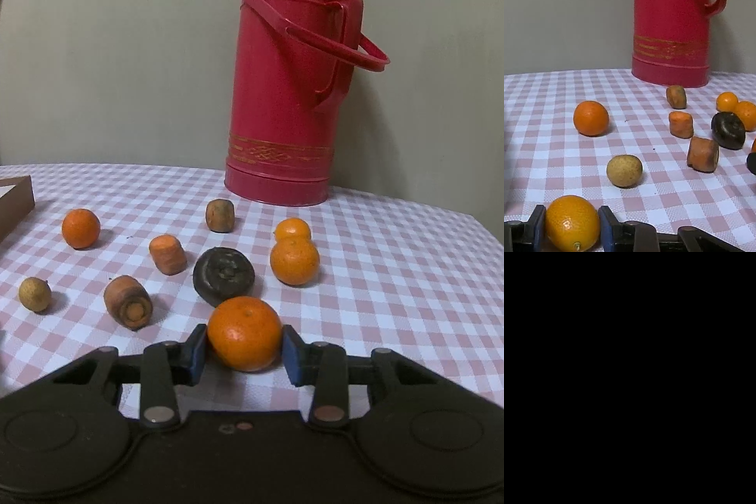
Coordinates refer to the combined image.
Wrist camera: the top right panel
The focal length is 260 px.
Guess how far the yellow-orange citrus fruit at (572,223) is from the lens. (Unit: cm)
12.4 cm
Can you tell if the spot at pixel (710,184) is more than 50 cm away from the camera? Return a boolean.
False
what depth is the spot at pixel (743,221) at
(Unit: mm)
175 mm
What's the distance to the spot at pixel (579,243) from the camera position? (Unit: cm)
12.4 cm
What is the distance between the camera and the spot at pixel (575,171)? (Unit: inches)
8.5 in
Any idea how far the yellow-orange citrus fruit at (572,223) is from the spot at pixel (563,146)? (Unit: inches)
5.4 in
